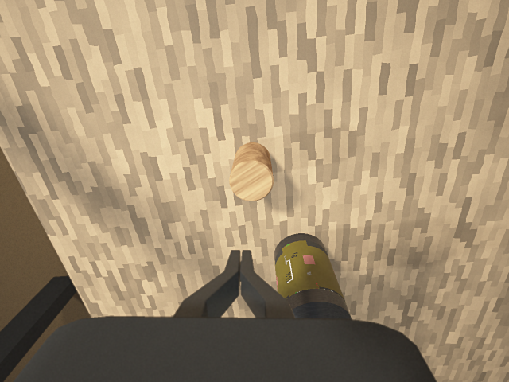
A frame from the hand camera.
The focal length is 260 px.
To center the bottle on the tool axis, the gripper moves 0.057 meters to the right and 0.086 meters down.
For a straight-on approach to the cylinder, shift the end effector 0.003 meters to the right and 0.017 meters up.
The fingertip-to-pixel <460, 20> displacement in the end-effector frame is 0.180 meters to the right, 0.133 meters up and 0.153 meters forward.
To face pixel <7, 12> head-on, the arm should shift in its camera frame up.
